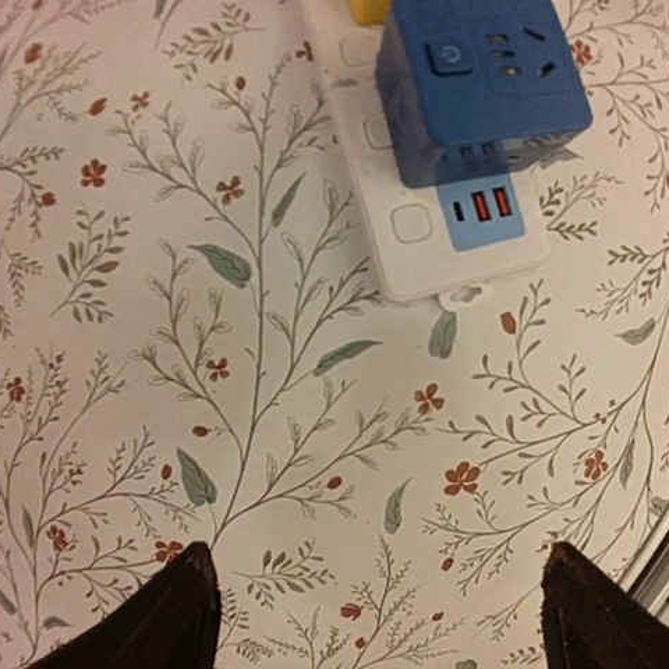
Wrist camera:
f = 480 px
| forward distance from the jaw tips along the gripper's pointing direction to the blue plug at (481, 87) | 9.1 centimeters |
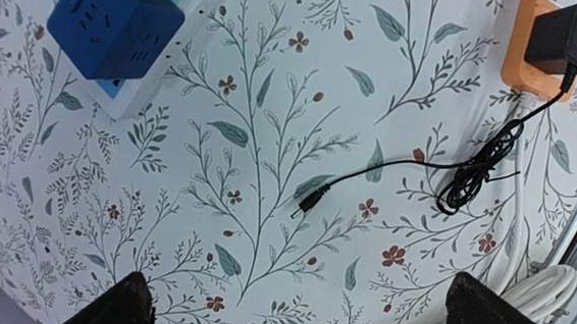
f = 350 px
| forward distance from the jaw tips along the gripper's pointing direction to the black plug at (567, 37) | 9.1 centimeters |
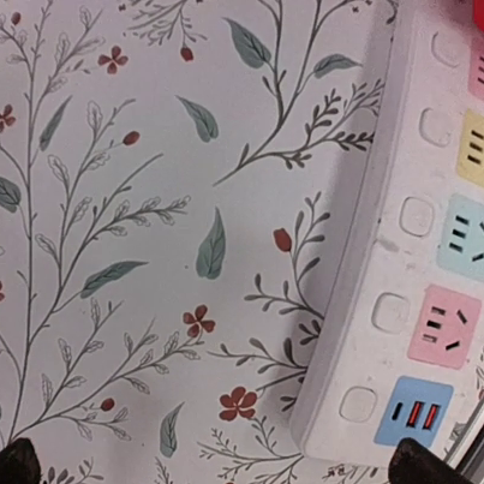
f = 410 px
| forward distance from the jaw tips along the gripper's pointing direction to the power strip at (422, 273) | 8.0 centimeters |
